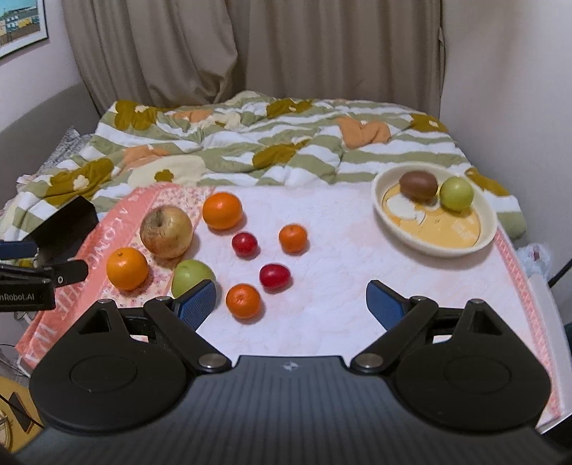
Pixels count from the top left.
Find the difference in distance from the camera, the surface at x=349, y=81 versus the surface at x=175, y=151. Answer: 14.7 inches
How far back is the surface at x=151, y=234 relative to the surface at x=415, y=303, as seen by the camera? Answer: 8.3 inches
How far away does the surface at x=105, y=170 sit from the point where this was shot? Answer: 34.1 inches
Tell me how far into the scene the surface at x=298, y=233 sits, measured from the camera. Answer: 12.6 inches
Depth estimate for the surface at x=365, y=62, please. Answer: 48.0 inches
